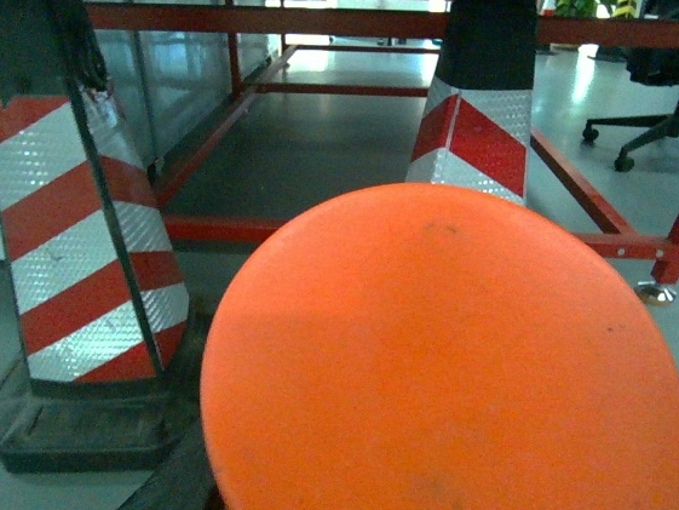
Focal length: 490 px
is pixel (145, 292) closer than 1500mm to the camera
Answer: yes
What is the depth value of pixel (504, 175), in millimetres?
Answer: roughly 639mm
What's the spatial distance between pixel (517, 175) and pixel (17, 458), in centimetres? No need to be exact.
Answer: roughly 79cm
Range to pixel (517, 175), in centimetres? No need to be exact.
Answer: roughly 64cm
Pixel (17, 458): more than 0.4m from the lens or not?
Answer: yes
